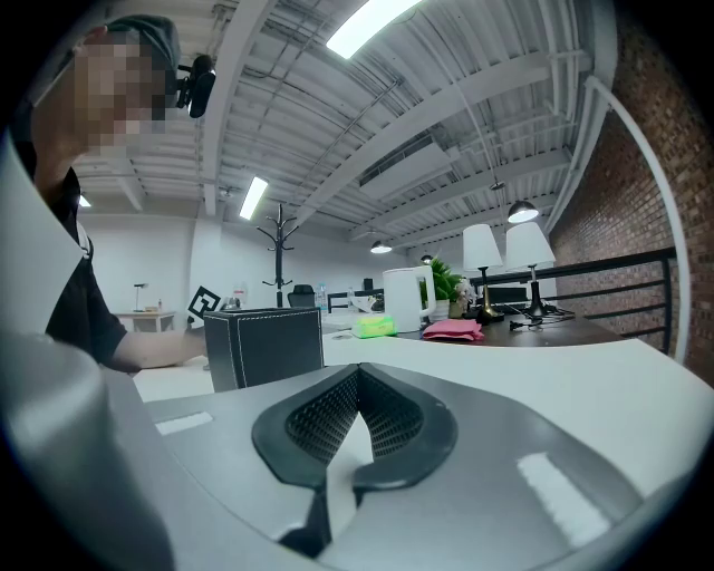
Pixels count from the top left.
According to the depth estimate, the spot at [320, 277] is 4.0 metres from the camera.
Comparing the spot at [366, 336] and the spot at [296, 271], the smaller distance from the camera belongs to the spot at [366, 336].
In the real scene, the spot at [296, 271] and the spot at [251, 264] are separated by 1.0 metres, point to point.
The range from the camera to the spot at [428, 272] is 0.6 metres.
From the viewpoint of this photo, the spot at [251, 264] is 3.0 metres away.
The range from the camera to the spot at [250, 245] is 3.0 metres.
